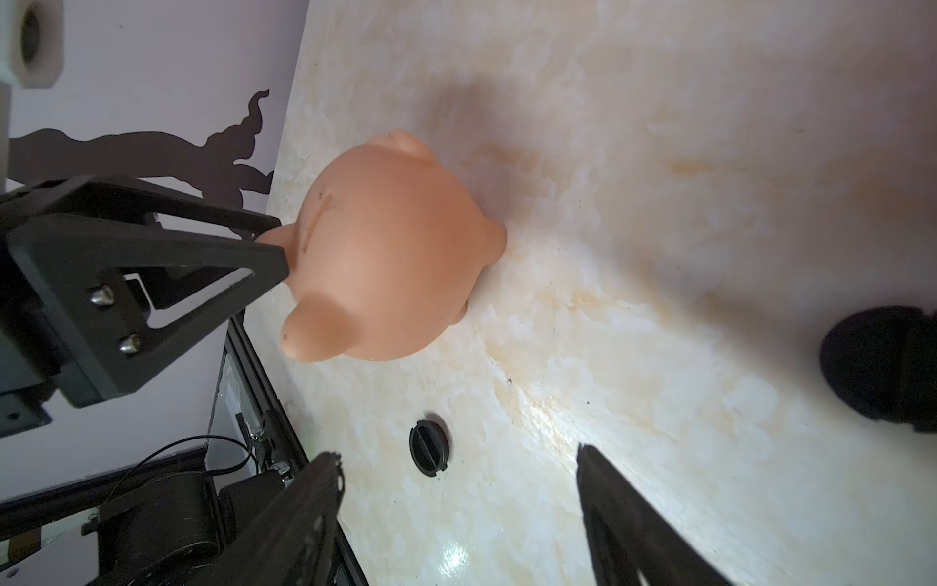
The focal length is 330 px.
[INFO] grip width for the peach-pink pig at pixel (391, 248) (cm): 11
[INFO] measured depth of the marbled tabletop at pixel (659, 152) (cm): 15
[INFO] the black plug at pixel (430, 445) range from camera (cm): 23
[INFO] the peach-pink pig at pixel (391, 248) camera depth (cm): 14
